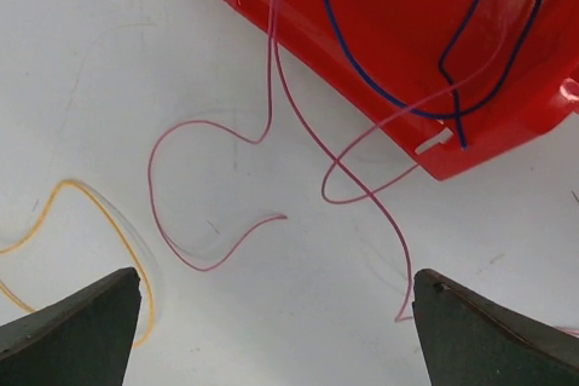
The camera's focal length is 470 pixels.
For alignment with the bin at pixel (394, 42), the direction of travel is right.
Projected onto the approach axis, the distance from the fingertips to the bin at pixel (394, 42) comes to 9.6 centimeters.
